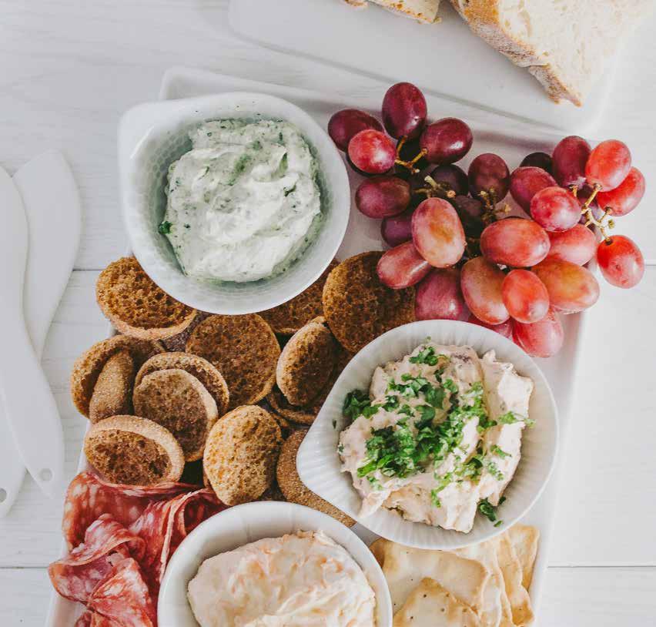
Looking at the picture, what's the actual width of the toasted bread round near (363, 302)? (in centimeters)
That'd be about 3.9 cm.
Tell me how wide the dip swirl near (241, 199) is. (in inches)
Close to 2.4 in.
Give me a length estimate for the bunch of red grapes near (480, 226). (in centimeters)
Approximately 13.9 cm.
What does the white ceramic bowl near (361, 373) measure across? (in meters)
It measures about 0.089 m.
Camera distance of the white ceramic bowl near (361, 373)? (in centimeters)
The white ceramic bowl near (361, 373) sits about 41.5 cm away.
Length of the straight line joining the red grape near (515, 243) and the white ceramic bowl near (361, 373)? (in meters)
Roughly 0.080 m in a straight line.
